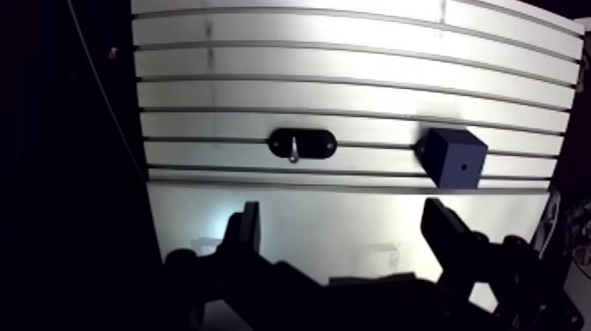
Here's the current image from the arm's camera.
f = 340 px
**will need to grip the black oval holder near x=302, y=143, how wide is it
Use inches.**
1.7 inches.

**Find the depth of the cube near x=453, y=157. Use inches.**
17.8 inches.

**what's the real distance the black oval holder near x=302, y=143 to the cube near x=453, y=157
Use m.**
0.229 metres.

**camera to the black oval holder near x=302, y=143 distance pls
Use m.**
0.508 metres.

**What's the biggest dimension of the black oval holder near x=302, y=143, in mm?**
106 millimetres.

